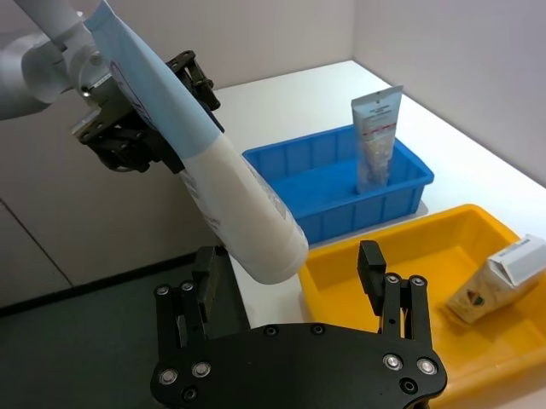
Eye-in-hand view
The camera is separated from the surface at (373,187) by 19.9 inches.
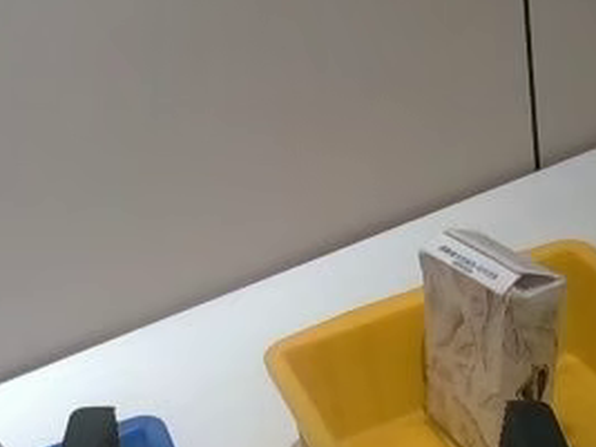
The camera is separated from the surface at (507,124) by 24.7 inches.
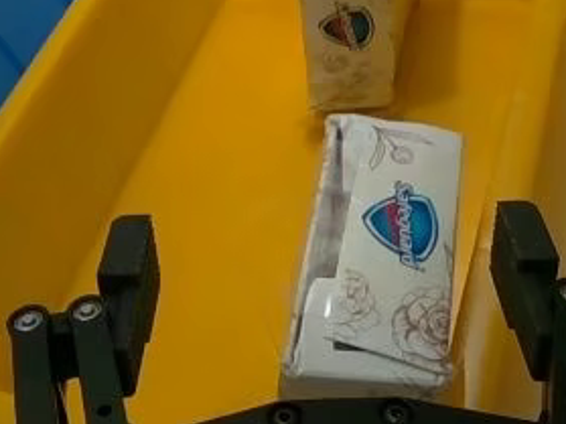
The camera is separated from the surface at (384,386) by 5.6 inches.
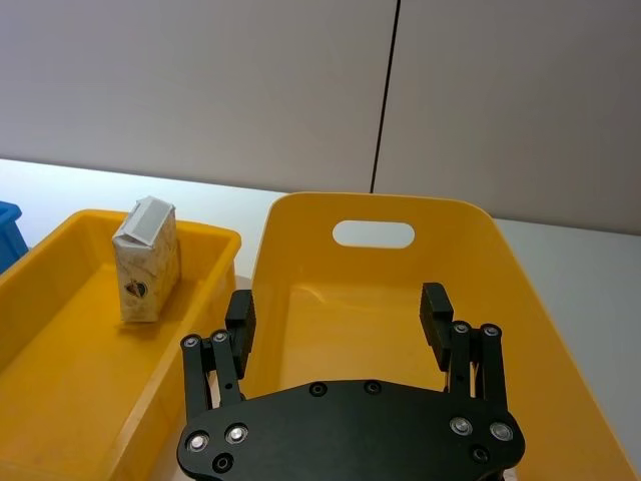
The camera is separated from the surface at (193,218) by 19.4 inches.
